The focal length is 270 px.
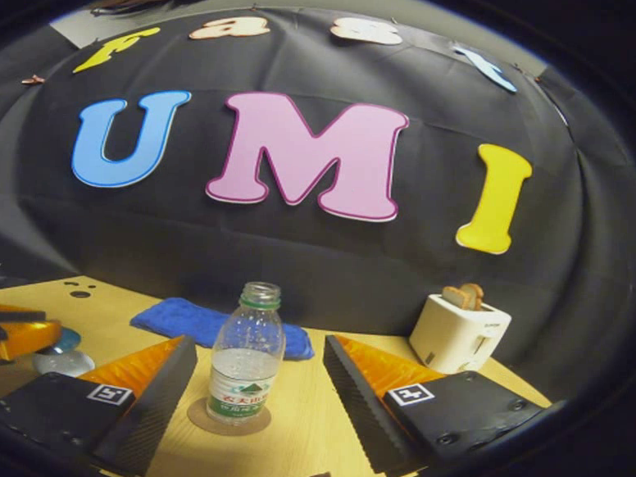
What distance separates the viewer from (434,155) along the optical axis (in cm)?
63.9

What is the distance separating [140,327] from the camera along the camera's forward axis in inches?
17.36

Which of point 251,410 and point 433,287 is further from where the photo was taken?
point 433,287

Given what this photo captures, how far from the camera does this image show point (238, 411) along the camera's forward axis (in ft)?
0.752

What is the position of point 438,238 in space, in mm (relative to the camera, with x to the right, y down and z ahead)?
(316, -9, 658)

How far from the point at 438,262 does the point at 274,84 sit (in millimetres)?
664

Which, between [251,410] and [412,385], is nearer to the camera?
[412,385]

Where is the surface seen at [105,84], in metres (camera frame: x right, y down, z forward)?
(-0.595, -0.586, 0.507)

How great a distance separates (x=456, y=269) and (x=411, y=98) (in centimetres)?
52.7

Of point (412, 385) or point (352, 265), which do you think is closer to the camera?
point (412, 385)

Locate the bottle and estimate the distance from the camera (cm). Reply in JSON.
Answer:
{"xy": [247, 354], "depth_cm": 22.2}

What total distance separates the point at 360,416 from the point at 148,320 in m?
0.522

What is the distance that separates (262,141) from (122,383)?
61.7cm

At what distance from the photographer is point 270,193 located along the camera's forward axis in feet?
1.991

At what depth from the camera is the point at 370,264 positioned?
0.643m

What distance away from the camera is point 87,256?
0.554 meters

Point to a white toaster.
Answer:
(460, 331)

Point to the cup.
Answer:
(62, 364)

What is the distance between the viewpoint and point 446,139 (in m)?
0.640

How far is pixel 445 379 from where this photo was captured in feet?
0.283
